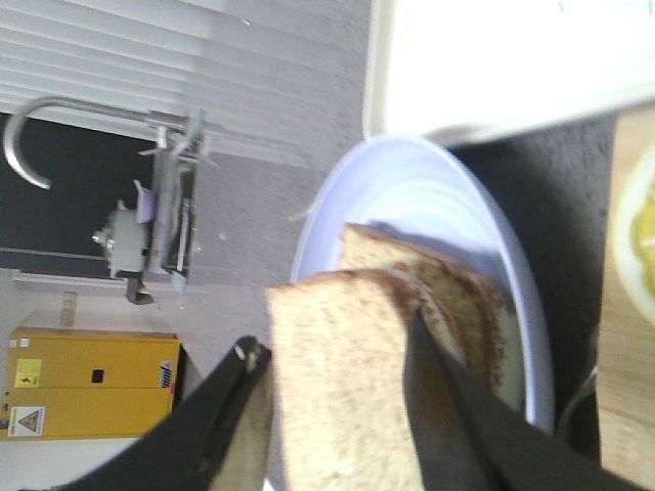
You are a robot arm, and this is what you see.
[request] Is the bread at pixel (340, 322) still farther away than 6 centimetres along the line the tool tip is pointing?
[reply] yes
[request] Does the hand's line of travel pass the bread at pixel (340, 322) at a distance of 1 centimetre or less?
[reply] no
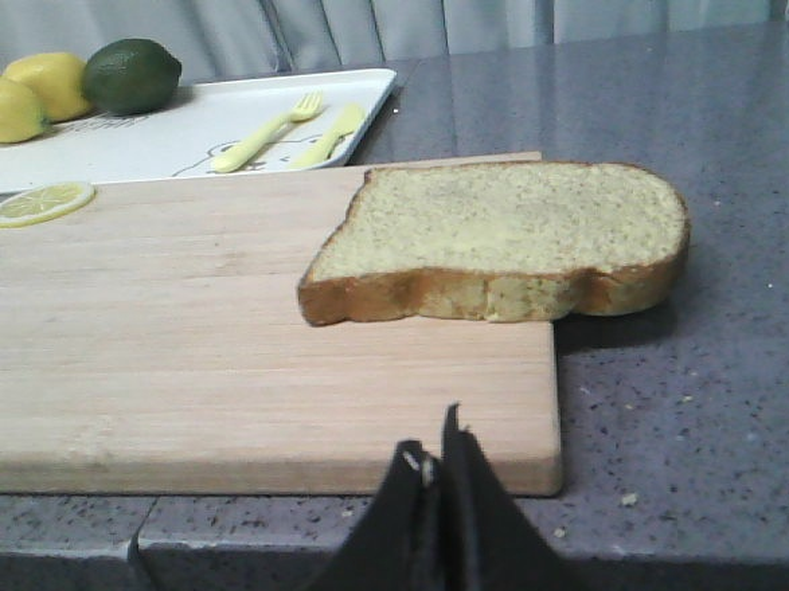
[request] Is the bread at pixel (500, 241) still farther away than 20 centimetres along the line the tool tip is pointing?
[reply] no
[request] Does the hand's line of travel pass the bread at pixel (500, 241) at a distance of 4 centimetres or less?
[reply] yes
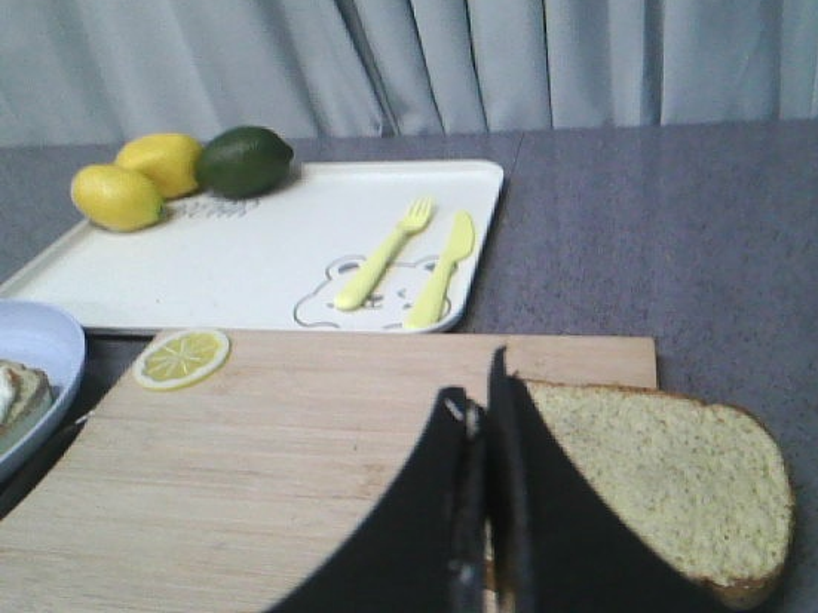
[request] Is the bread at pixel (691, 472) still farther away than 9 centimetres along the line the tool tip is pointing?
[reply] yes
